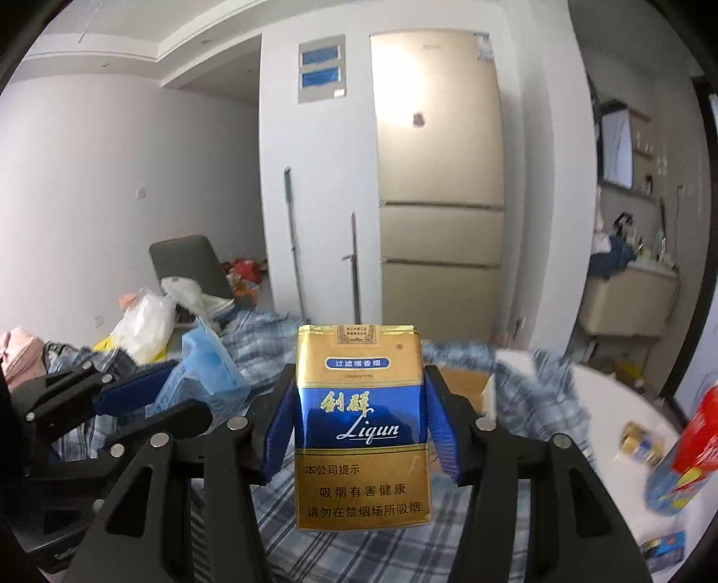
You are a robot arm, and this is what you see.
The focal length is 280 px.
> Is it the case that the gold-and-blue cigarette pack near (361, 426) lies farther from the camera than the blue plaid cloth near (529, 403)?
No.
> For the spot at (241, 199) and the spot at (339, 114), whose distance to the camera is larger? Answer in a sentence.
In this photo, of the spot at (241, 199) and the spot at (339, 114), the more distant one is the spot at (241, 199).
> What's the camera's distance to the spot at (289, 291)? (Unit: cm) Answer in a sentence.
Measured from the camera, the spot at (289, 291) is 199.7 centimeters away.
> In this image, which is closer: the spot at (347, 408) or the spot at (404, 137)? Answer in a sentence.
The nearer to the camera, of the spot at (347, 408) and the spot at (404, 137), is the spot at (347, 408).
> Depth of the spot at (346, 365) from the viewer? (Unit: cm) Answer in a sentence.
The spot at (346, 365) appears at a camera distance of 10.7 centimeters.
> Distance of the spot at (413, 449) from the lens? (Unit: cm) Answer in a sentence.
Looking through the camera, the spot at (413, 449) is about 9.4 centimeters away.
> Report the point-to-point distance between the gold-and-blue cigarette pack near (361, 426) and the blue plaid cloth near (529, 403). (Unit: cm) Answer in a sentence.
A straight line from the gold-and-blue cigarette pack near (361, 426) to the blue plaid cloth near (529, 403) would be 32.5 centimeters long.
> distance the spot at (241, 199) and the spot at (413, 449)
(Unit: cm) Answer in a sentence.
Between the spot at (241, 199) and the spot at (413, 449), the distance is 364.6 centimeters.
